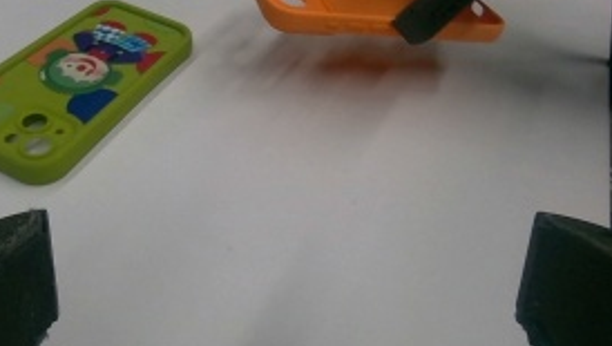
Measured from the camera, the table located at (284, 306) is 8.3 inches away.
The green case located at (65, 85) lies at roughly 10.1 inches from the camera.
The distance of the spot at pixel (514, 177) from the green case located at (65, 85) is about 10.4 inches.
